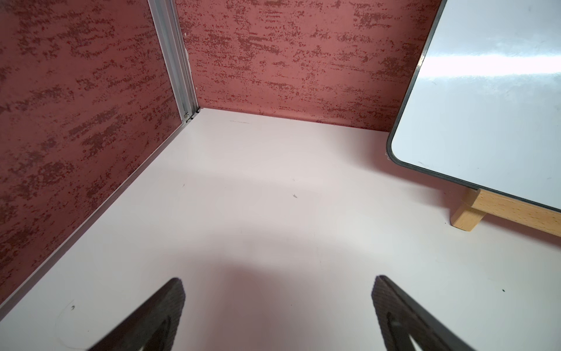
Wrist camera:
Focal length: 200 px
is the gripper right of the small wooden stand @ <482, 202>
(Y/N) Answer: N
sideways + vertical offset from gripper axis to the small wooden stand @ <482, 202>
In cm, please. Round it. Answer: right by 21; down by 3
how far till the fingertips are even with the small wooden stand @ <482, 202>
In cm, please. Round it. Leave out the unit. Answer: 11
